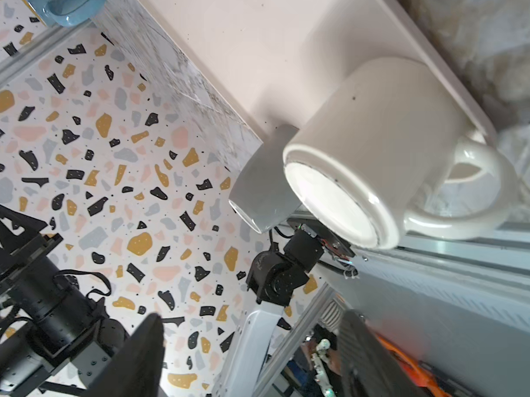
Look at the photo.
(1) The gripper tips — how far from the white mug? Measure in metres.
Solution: 0.10
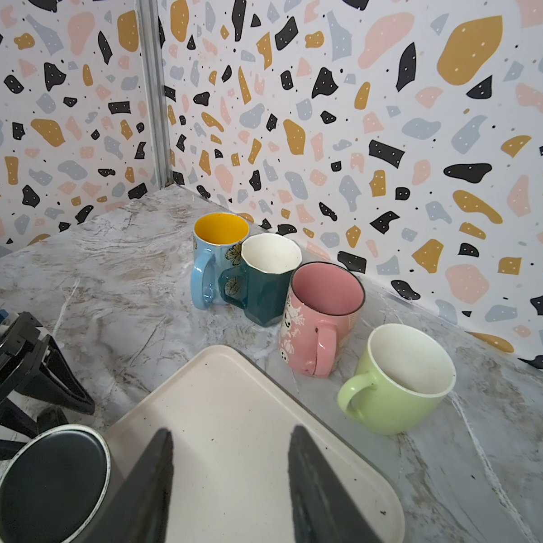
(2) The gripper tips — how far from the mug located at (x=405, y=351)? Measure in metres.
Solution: 0.32
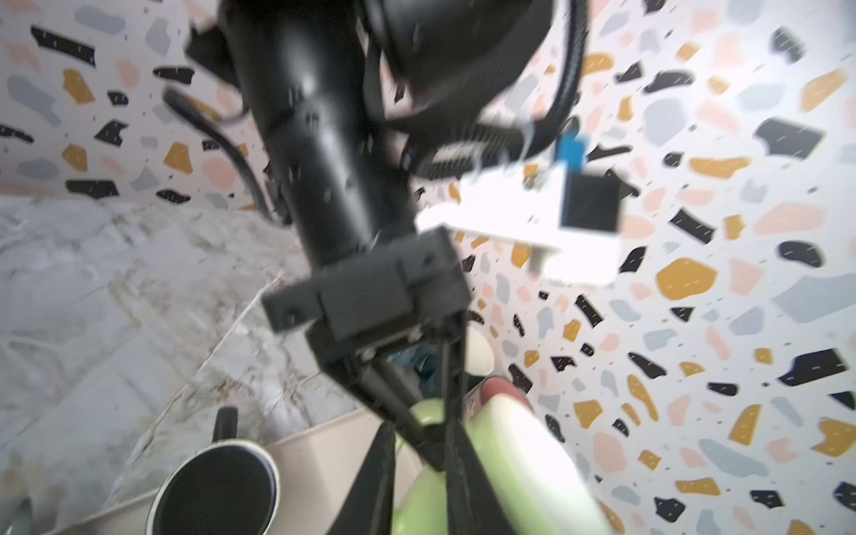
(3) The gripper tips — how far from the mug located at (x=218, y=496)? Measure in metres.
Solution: 0.22
